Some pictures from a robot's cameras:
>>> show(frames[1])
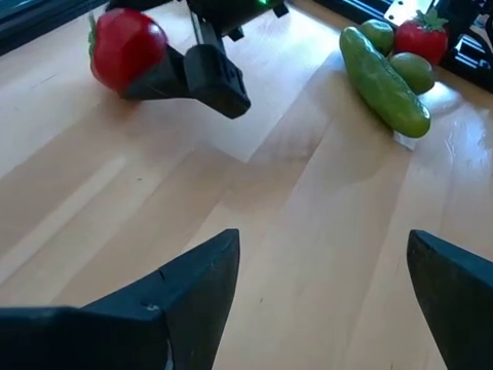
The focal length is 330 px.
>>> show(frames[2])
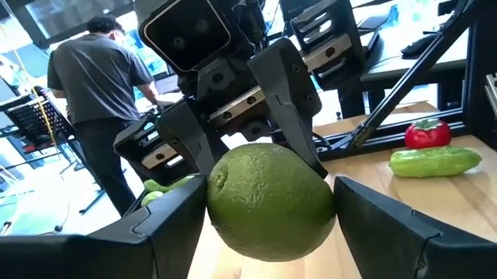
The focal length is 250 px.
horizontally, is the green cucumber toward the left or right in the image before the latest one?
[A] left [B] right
B
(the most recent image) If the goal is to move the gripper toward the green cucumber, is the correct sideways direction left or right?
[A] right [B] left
A
